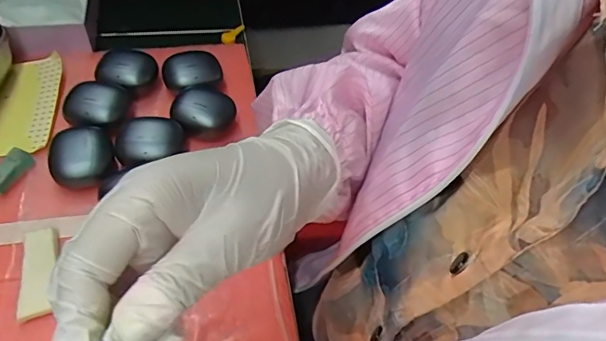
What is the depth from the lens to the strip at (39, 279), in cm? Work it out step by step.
Edge pixels: (43, 229), (33, 318)
Physical span parallel to the image plane ≈ 6.4 cm
Span in pixels = √((43 − 33)² + (318 − 229)²) = 90 px
Focal length ≈ 460 px
Depth = focal length × physical span / span in pixels = 460 × 6.4 / 90 = 32.7 cm
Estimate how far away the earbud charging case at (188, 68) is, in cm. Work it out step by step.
Edge pixels: (162, 74), (220, 65)
Physical span parallel to the image plane ≈ 5.8 cm
Span in pixels = √((220 − 162)² + (74 − 65)²) = 59 px
Depth = focal length × physical span / span in pixels = 460 × 5.8 / 59 = 45.2 cm
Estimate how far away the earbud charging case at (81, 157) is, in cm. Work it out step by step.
Edge pixels: (47, 158), (115, 159)
Physical span parallel to the image plane ≈ 5.6 cm
Span in pixels = √((115 − 47)² + (159 − 158)²) = 68 px
Depth = focal length × physical span / span in pixels = 460 × 5.6 / 68 = 37.9 cm
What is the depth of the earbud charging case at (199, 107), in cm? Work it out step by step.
Edge pixels: (169, 110), (236, 110)
Physical span parallel to the image plane ≈ 6.1 cm
Span in pixels = 236 − 169 = 67 px
Depth = focal length × physical span / span in pixels = 460 × 6.1 / 67 = 41.9 cm
